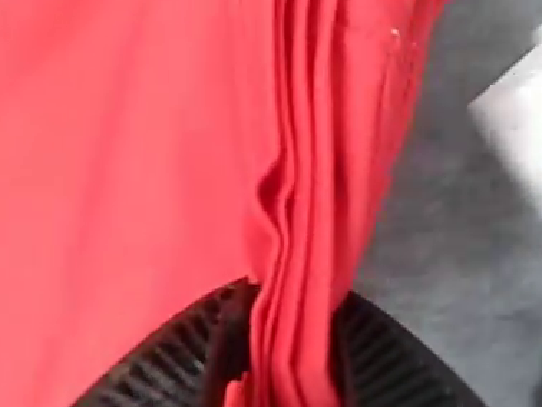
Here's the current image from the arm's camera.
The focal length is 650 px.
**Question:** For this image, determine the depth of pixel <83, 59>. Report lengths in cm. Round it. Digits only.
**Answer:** 19

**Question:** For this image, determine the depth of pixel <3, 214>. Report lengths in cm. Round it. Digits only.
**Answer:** 20

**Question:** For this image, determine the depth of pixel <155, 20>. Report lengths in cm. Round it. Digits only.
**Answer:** 18

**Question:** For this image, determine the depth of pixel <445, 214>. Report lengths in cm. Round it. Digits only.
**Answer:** 19

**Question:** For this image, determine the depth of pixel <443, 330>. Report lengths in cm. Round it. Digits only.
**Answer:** 20

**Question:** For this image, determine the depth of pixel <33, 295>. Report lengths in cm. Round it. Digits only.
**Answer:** 20

